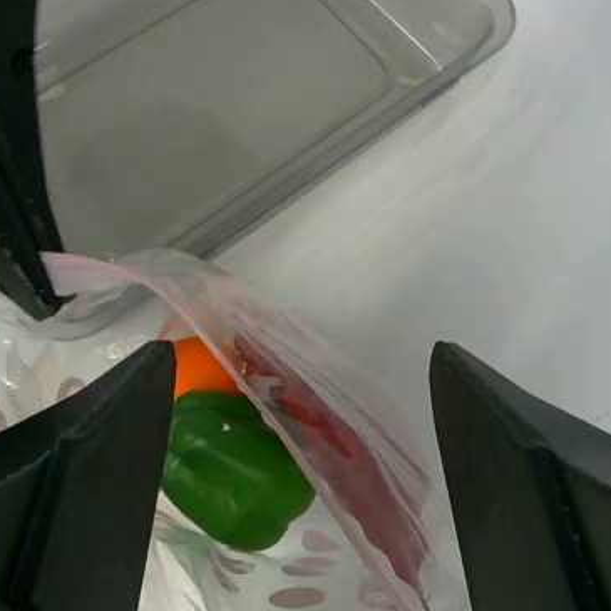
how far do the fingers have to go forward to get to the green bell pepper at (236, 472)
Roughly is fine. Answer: 6cm
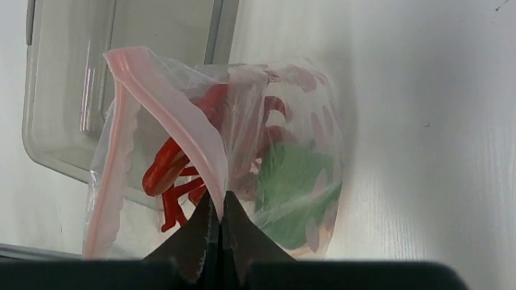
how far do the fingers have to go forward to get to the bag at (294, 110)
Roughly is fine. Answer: 21cm
